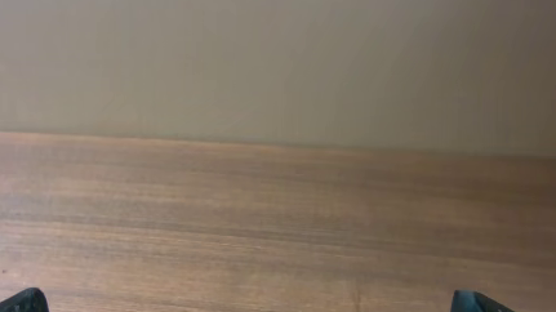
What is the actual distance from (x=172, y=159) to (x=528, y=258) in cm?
43.1

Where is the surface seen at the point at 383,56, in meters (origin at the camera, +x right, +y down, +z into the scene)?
(0.143, -0.136, 0.579)

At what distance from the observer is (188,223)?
44.0 centimetres

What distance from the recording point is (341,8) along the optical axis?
554 millimetres

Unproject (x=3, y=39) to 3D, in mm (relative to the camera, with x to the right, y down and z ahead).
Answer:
(-398, -169, 582)

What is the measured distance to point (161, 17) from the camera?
1.850 feet

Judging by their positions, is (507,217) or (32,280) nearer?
(32,280)

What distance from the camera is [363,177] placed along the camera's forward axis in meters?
0.553

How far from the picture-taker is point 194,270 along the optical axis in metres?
0.376

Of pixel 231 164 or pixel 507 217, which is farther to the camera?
pixel 231 164

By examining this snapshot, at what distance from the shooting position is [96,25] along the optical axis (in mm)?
570

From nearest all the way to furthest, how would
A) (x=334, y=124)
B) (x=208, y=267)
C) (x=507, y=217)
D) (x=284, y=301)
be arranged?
1. (x=284, y=301)
2. (x=208, y=267)
3. (x=507, y=217)
4. (x=334, y=124)

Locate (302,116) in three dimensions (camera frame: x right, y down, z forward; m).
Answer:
(0.035, -0.058, 0.619)

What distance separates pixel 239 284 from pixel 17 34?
1.622 ft

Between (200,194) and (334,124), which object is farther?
(334,124)

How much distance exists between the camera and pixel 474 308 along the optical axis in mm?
89

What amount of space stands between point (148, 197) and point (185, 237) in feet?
0.297

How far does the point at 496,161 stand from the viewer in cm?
61.8

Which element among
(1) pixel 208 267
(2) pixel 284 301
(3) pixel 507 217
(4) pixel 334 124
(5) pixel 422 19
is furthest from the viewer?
(4) pixel 334 124

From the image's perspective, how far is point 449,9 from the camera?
1.807 ft

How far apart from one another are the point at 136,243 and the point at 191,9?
32.3cm

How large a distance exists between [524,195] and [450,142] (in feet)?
0.425

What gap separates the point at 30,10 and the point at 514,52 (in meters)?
0.663
